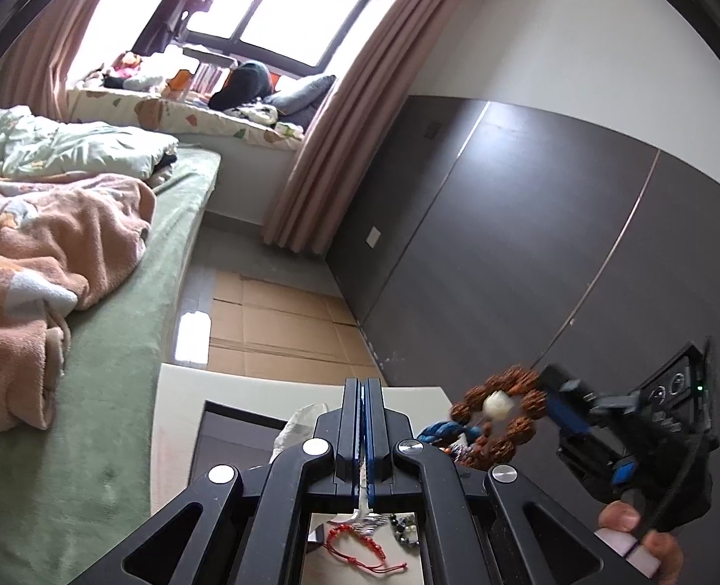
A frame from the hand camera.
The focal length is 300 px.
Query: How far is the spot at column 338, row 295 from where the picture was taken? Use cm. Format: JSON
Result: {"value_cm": 163.8}
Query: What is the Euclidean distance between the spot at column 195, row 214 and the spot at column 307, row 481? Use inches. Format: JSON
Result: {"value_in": 32.0}
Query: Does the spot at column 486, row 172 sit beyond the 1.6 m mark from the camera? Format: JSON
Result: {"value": false}
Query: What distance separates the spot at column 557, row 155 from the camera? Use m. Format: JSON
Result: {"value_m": 0.719}
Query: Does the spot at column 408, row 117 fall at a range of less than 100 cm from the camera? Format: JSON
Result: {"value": false}
